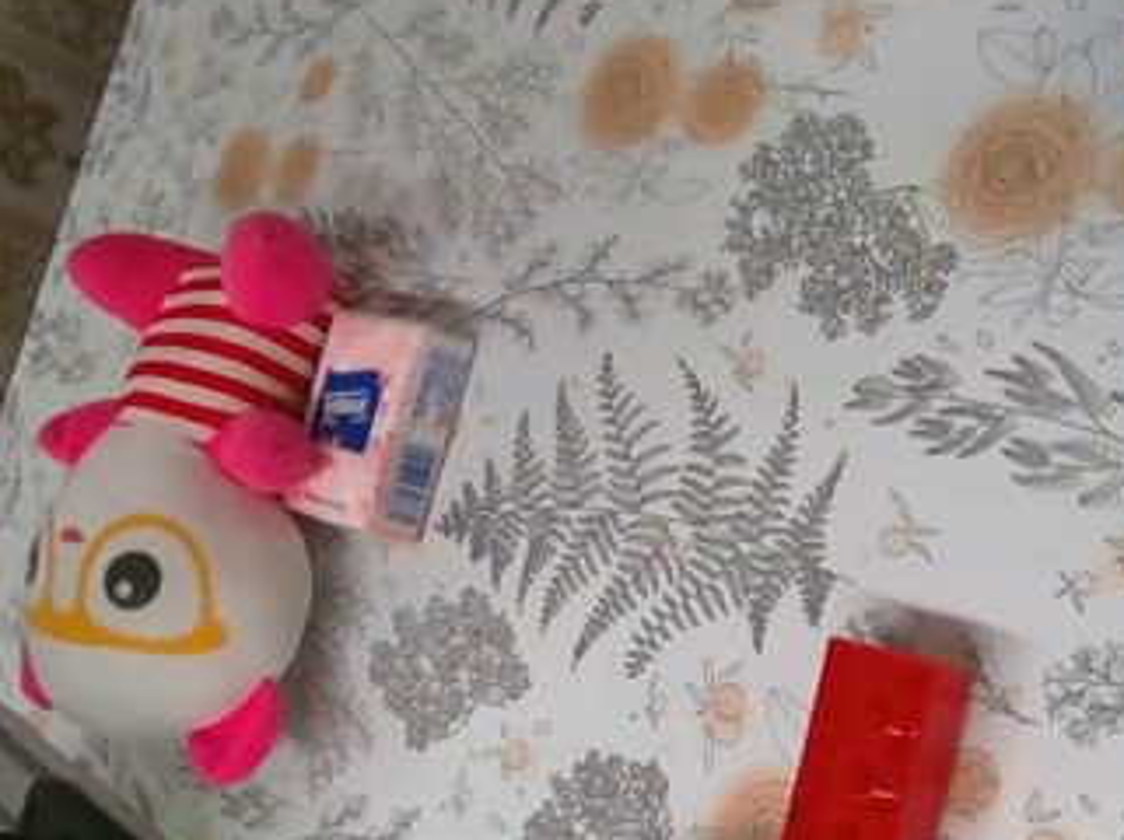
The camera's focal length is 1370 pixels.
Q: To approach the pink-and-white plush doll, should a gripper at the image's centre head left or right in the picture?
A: left
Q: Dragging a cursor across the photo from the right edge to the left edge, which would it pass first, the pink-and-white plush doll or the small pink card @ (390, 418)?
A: the small pink card
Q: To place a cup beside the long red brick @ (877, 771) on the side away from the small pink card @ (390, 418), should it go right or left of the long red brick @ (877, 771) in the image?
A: right
